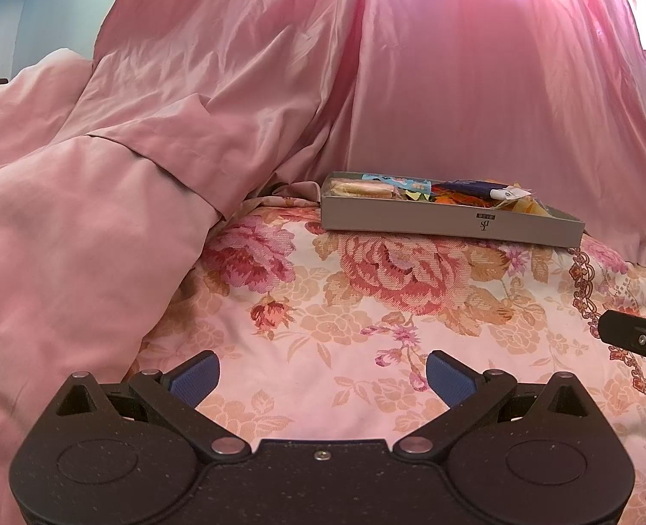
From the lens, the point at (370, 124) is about 525 millimetres away.
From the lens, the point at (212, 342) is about 269 millimetres away.
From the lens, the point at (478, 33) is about 479 millimetres away.
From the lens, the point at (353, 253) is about 344 millimetres away.
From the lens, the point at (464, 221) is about 325 millimetres away.
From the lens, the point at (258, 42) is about 512 millimetres away.
